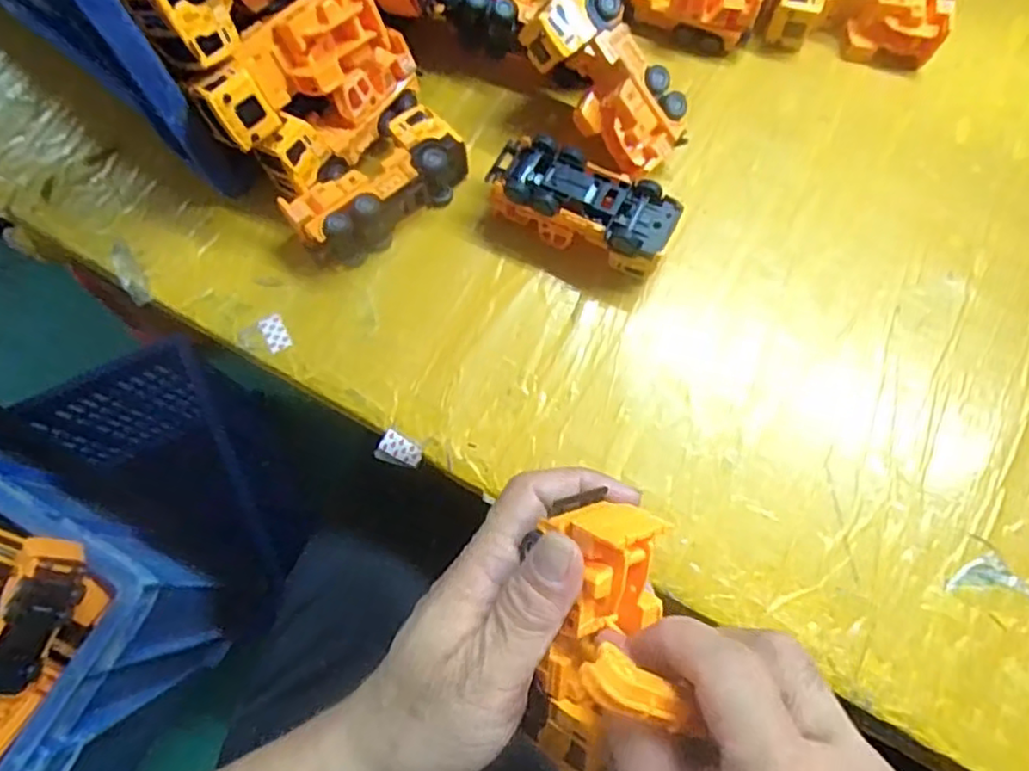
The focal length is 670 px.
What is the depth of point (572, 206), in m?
0.35
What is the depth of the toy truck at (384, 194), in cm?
37.7
